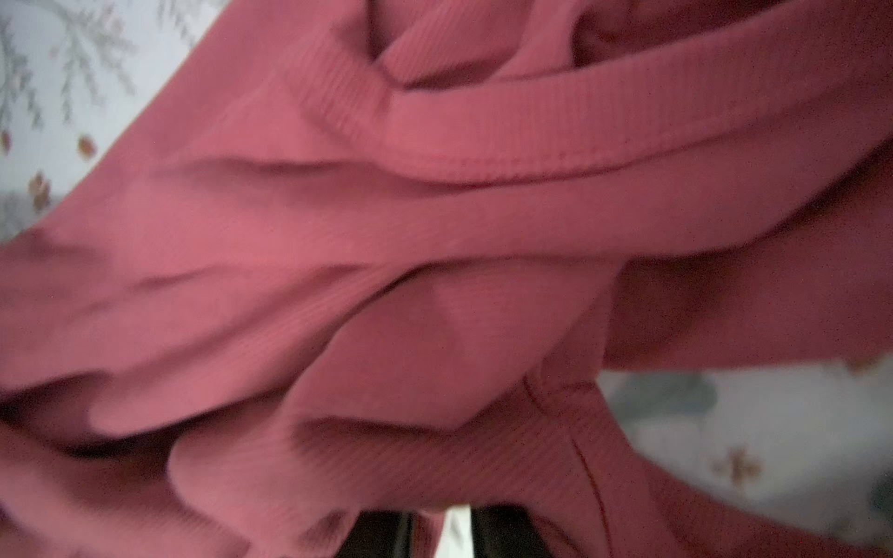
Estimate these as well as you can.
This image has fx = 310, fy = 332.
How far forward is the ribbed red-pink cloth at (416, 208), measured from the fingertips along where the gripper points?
0.5 in.

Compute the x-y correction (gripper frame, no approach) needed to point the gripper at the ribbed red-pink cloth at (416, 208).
0.2 in left, 2.6 in up.

